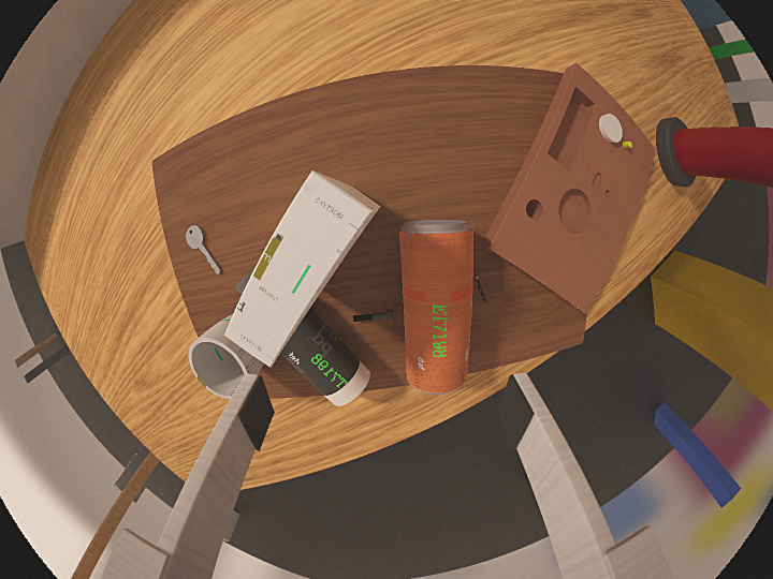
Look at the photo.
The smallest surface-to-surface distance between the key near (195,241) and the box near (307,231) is 7.9cm.
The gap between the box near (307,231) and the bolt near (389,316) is 3.4cm.
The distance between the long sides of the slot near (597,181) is 1.0cm.
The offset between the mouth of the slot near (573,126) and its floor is 1.4cm.
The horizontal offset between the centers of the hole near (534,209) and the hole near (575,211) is 4.5cm.
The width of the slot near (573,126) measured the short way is 2.6cm.
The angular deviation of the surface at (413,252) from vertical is 44°.
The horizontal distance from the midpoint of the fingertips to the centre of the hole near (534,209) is 13.7cm.
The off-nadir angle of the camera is 18°.
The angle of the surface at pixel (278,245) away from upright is 90°.
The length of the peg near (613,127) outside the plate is 0.6cm.
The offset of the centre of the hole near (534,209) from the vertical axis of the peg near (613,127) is 12.6cm.
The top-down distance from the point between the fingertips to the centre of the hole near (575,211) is 17.8cm.
